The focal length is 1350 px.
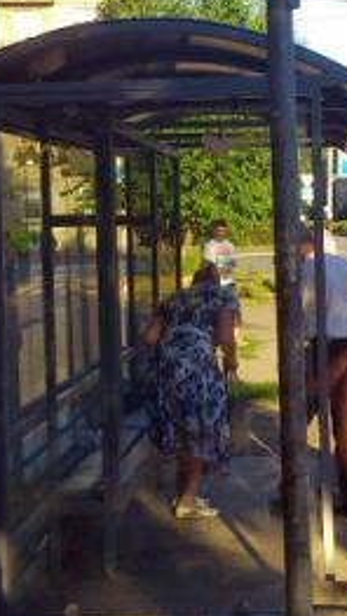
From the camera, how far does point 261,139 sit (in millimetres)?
8773

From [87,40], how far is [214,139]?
115 inches

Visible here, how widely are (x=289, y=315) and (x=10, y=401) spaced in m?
2.11

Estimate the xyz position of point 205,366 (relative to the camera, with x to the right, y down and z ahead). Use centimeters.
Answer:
(17, 32, 731)

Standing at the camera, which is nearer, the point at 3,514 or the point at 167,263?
the point at 3,514

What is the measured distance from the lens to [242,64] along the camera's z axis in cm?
633

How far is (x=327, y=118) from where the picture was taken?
314 inches

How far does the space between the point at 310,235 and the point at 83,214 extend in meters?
1.70

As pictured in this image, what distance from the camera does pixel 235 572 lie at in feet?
22.1

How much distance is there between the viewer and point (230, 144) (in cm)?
854

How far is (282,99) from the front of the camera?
4.11m

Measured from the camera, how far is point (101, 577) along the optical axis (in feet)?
22.0

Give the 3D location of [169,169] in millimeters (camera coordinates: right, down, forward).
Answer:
(-27, -1053, 10256)

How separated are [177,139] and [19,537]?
3.99m

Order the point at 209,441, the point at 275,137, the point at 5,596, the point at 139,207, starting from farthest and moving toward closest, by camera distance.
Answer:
1. the point at 139,207
2. the point at 209,441
3. the point at 5,596
4. the point at 275,137

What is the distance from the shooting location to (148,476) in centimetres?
903

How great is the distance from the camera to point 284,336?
4150mm

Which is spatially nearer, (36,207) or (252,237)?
(36,207)

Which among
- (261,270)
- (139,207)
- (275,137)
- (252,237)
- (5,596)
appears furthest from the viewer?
(261,270)

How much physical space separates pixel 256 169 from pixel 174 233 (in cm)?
1262

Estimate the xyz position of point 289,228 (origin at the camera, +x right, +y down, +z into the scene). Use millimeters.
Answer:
(356, -245, 4130)

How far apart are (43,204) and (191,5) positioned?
75.7 ft

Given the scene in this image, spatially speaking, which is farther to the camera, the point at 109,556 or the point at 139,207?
the point at 139,207
